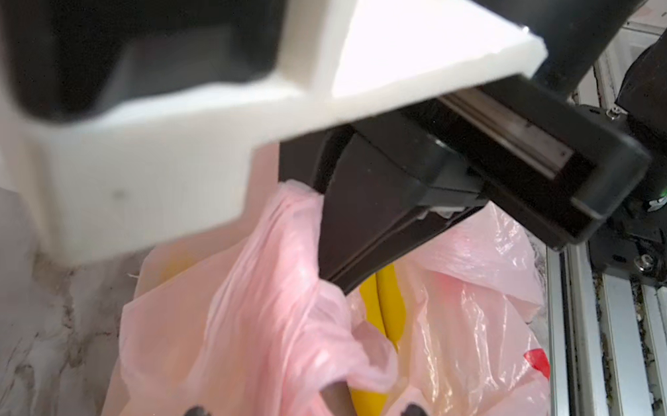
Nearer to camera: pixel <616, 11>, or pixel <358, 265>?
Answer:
pixel <616, 11>
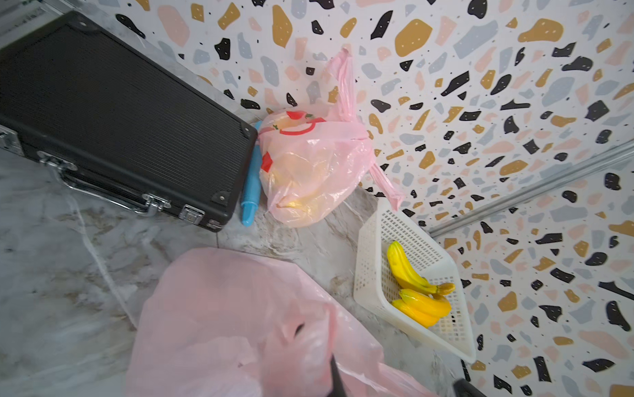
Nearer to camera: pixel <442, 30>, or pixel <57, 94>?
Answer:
pixel <57, 94>
